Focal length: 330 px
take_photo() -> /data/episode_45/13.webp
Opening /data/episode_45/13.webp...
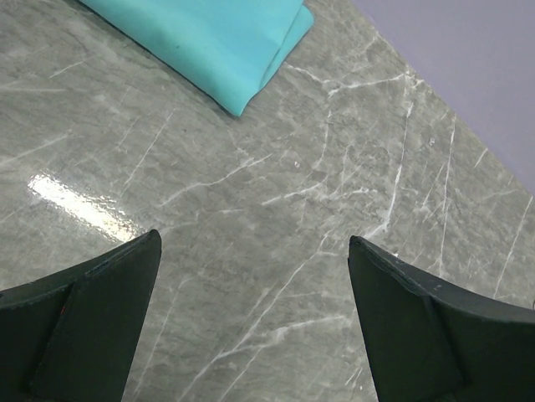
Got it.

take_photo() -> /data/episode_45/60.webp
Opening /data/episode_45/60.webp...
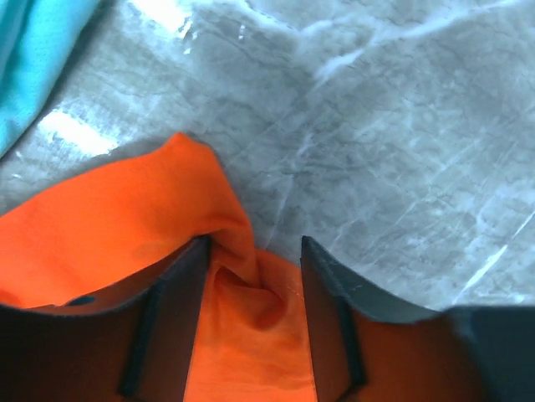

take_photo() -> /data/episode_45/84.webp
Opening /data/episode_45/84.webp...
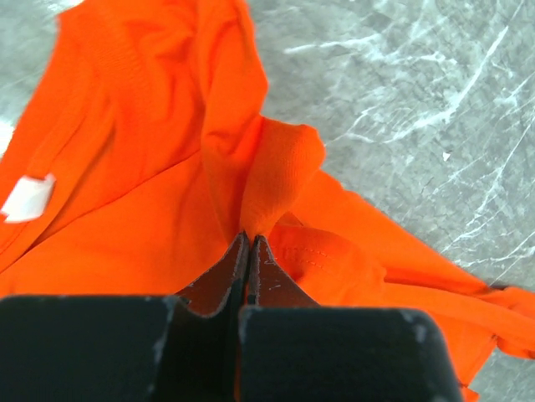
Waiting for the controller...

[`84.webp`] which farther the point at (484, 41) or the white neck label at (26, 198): the point at (484, 41)
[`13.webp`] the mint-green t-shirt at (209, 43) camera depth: 296 mm
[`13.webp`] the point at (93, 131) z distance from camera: 278 mm
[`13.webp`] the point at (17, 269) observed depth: 237 mm
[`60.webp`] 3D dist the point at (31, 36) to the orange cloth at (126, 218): 70 mm
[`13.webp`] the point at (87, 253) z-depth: 260 mm
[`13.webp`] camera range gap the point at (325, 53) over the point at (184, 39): 134 mm
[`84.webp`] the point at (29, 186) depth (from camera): 183 mm
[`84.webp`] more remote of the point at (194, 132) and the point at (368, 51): the point at (368, 51)
